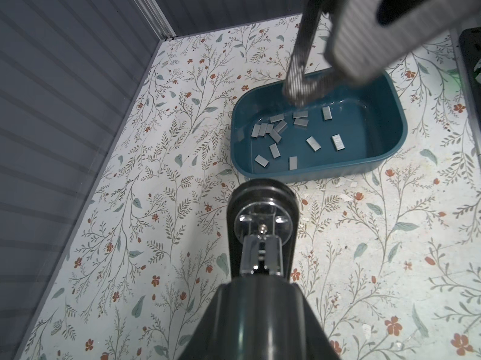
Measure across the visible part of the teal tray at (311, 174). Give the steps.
Real size ≈ 24.7 cm
Edges: (230, 137), (406, 119)
Size in the image = √((406 - 230)² + (137 - 119)²) = 177 px
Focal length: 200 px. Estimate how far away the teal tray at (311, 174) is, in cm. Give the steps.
Depth = focal length × real size / size in the image = 200 × 24.7 / 177 = 27.9 cm
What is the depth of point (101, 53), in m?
0.510
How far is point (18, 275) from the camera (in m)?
0.391
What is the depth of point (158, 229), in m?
0.384
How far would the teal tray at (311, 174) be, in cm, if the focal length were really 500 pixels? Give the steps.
Depth = focal length × real size / size in the image = 500 × 24.7 / 177 = 69.8 cm
